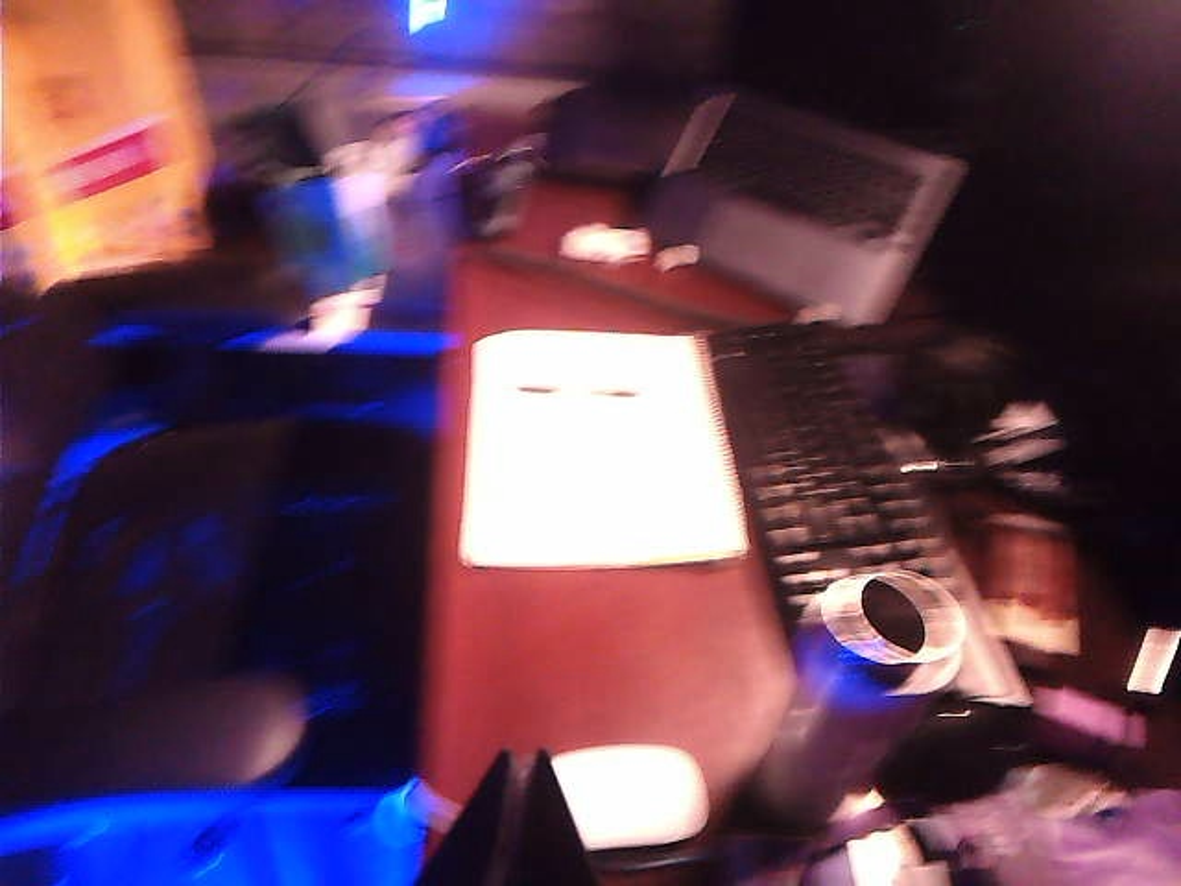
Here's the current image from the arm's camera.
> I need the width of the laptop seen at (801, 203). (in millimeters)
221 millimeters
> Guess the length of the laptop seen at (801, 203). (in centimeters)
33.1 centimeters
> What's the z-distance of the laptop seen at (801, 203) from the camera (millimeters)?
993 millimeters
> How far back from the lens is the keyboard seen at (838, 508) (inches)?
27.9 inches
